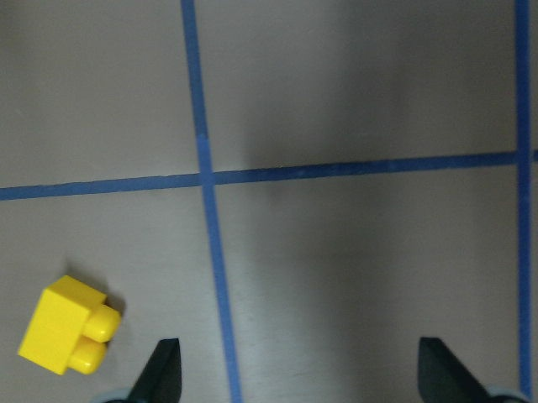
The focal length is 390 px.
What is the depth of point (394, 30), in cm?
27.0
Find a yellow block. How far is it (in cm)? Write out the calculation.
Position in the image: (71, 325)
Edges: (52, 370), (90, 287)
Size in pixels = sqrt((90 - 52)^2 + (370 - 287)^2) = 91 px
Actual size: about 6.9 cm
Distance from the camera = focal length * actual size / size in pixels = 390 * 6.9 / 91 = 29.6 cm
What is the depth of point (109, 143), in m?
0.295
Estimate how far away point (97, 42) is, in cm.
27.8
